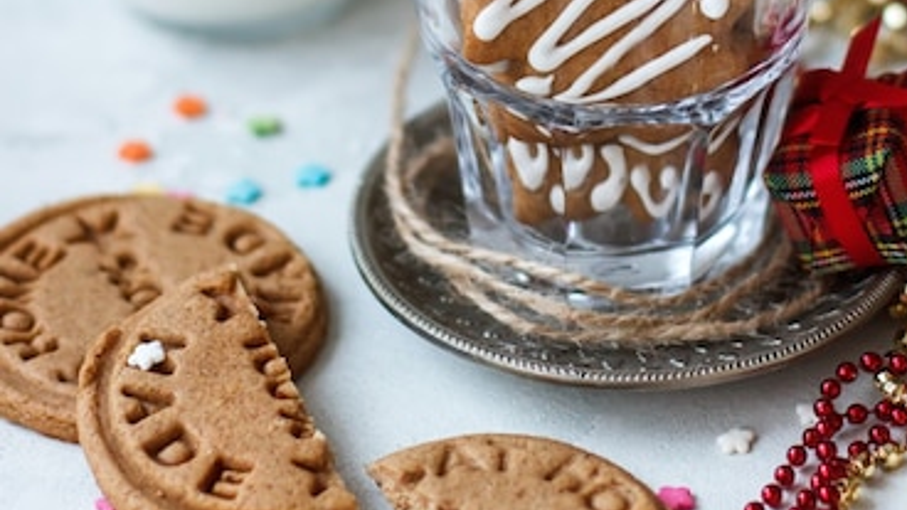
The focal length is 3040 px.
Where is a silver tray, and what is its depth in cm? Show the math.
Location: (573, 358)
Opposite edges: (356, 259), (868, 319)
Span in the image = √((868 − 356)² + (319 − 259)²) = 516 px
True span ≈ 10.7 cm
Depth = focal length × true span / span in the image = 3040 × 10.7 / 516 = 63.0 cm
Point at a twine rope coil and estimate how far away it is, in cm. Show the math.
Location: (563, 287)
Opposite edges: (385, 193), (780, 326)
Span in the image = √((780 − 385)² + (326 − 193)²) = 417 px
True span ≈ 8.9 cm
Depth = focal length × true span / span in the image = 3040 × 8.9 / 417 = 64.9 cm
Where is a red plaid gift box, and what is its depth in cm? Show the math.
Location: (863, 166)
Opposite edges: (861, 30), (863, 267)
Span in the image = √((863 − 861)² + (267 − 30)²) = 237 px
True span ≈ 5.0 cm
Depth = focal length × true span / span in the image = 3040 × 5.0 / 237 = 64.1 cm
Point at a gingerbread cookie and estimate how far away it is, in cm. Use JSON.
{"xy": [590, 20], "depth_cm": 61.2}
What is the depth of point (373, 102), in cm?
73.1
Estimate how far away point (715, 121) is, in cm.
63.7
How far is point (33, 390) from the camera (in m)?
0.62
